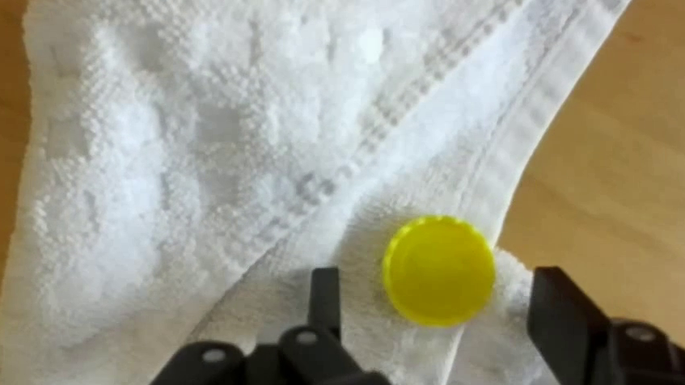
[request] Does the part of the white towel at column 134, row 200 lie within pixel columns 0 to width / 2?
[reply] yes
[request] Should a planner that only sees the left half of the picture be able to grasp the white towel at column 134, row 200?
[reply] yes
